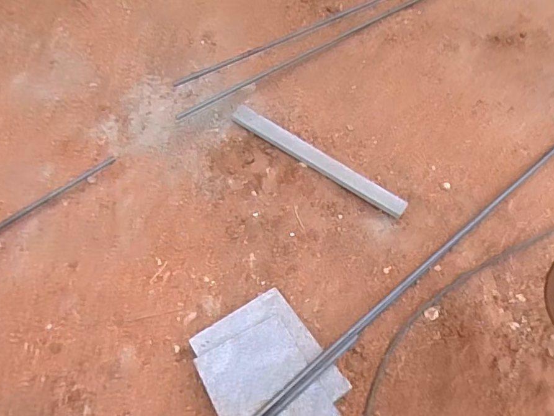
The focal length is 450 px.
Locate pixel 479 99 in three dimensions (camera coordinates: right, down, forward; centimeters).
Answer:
(35.2, -18.9, 77.4)

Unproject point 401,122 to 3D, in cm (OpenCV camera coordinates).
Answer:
(20.3, -14.0, 73.1)

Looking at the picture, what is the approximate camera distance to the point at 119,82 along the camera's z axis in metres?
0.761

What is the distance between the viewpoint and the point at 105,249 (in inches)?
23.80

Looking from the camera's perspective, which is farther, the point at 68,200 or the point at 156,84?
the point at 156,84

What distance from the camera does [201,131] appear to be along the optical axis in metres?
0.709

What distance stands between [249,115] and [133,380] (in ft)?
1.345

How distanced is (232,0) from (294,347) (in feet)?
2.204

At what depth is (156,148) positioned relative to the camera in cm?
69.7

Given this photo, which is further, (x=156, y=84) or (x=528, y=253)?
(x=156, y=84)

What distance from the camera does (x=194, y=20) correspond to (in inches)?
33.02

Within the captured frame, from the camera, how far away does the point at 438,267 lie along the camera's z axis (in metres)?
0.605

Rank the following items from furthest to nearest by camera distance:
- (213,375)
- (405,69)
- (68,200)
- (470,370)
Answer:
(405,69)
(68,200)
(470,370)
(213,375)

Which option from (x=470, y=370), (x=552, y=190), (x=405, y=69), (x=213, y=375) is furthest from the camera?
(x=405, y=69)

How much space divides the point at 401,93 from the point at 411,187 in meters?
0.185

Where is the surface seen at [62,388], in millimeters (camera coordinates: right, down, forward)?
(-246, 207, 518)

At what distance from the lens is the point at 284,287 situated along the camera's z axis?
0.587m

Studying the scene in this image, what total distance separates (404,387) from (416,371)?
2.5 cm

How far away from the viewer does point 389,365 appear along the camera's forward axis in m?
0.543

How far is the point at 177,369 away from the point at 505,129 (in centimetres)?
63.2

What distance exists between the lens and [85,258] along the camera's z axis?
59.4 centimetres

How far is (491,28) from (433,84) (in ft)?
0.718

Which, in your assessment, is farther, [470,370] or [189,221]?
[189,221]
